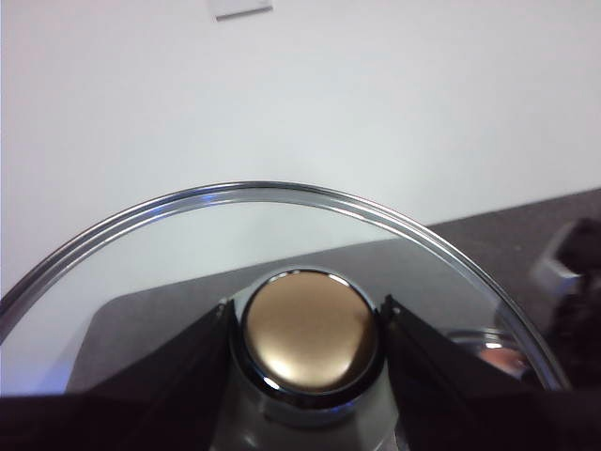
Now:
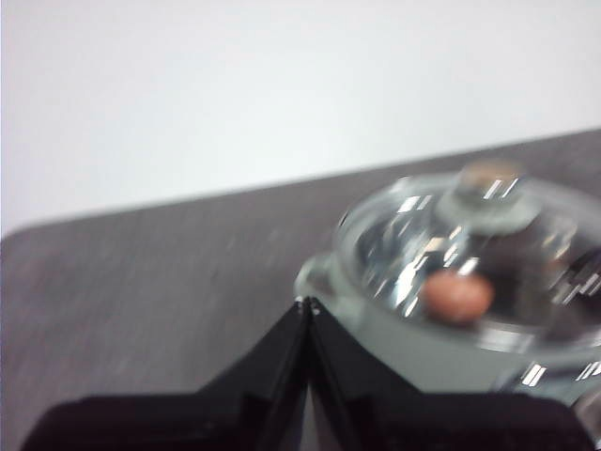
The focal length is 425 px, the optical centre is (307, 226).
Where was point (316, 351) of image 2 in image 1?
on the gripper
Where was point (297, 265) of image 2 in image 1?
hidden
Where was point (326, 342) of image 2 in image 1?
on the gripper
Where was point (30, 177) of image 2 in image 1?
[118, 269]
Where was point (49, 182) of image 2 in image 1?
[134, 272]
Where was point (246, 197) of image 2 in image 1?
hidden
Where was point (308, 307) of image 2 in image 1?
on the gripper
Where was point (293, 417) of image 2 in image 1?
on the gripper
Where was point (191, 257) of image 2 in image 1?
hidden
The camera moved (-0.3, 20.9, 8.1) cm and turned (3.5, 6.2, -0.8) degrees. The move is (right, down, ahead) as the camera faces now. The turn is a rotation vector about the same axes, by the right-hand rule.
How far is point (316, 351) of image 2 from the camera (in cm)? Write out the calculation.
Same point in image 1: it moves with the camera, so can't triangulate
Depth by eye ≈ 10.3 cm
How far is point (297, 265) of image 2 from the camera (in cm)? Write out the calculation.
Same point in image 1: hidden, so can't triangulate
Depth by eye ≈ 56.7 cm
